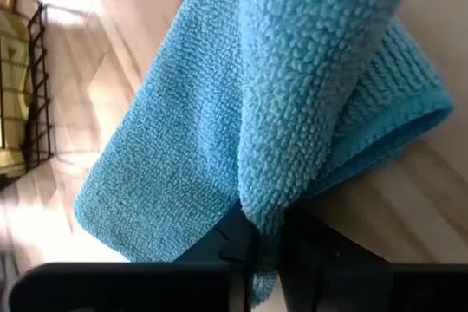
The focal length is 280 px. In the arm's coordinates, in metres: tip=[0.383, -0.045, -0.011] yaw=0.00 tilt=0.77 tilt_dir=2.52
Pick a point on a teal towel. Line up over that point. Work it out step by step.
Teal towel: pixel (249, 130)
Going straight down, the gripper lands at: (274, 206)
Error right in the image ≈ 0.013 m (measured parallel to the ground, though from here the point appears left of the landing spot)
Error up in the image ≈ 0.025 m
Image right, in the arm's axes = (cos(yaw), sin(yaw)) = (cos(0.00), sin(0.00)) = (1.000, 0.000)
Image up, in the arm's axes = (-sin(yaw), cos(yaw)) = (0.000, 1.000)
Move = error right × image right + error up × image up = 0.013 × (1.000, 0.000) + 0.025 × (0.000, 1.000) = (0.013, 0.025) m
Target = tip + move = (0.383, -0.045) + (0.013, 0.025) = (0.396, -0.020) m
Length of the move = √(0.013² + 0.025²) = 0.028 m
Already lined up (within 0.02 m)? 0.028 ≥ 0.02, so no
